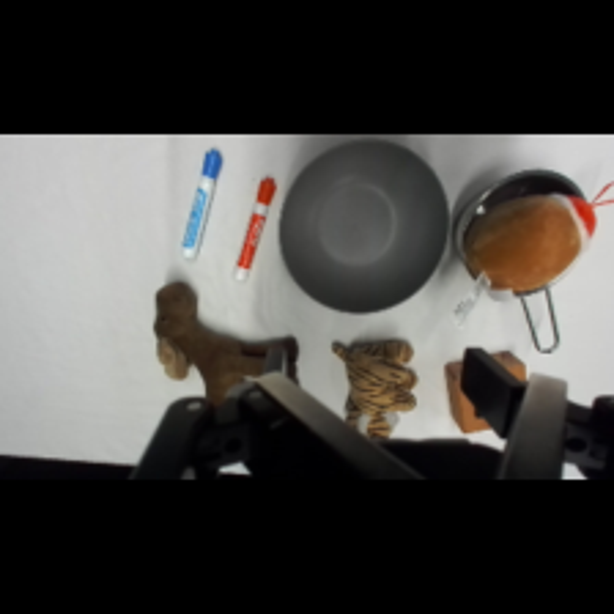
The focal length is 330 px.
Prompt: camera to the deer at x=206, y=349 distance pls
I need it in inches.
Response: about 15.9 inches

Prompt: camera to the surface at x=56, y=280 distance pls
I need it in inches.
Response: about 16.5 inches

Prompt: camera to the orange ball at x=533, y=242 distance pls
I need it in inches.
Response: about 12.1 inches

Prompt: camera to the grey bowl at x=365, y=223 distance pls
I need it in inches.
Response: about 15.5 inches

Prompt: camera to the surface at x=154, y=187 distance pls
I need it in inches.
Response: about 15.2 inches

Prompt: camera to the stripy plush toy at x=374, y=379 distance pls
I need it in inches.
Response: about 15.6 inches

